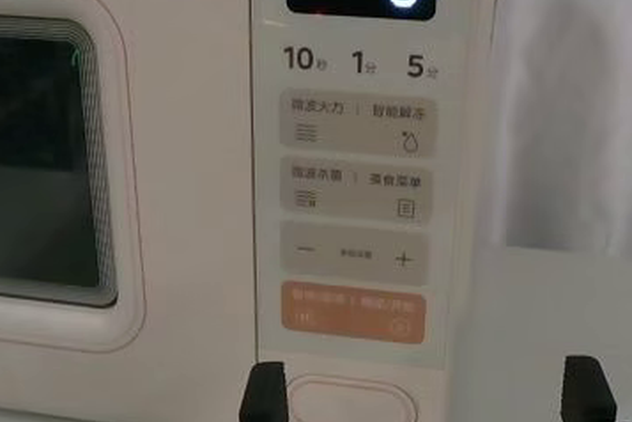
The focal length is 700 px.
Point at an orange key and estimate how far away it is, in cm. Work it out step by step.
Pixel: (356, 311)
Endpoints: (282, 304), (426, 320)
Apparent size = sqrt((426 - 282)^2 + (320 - 304)^2) = 145 px
Real size ≈ 5.8 cm
Depth = focal length * real size / apparent size = 700 * 5.8 / 145 = 28.0 cm
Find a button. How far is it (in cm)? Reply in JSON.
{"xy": [347, 408], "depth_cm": 29.1}
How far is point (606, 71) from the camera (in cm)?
56.6
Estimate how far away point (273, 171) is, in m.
0.26
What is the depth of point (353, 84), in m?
0.25
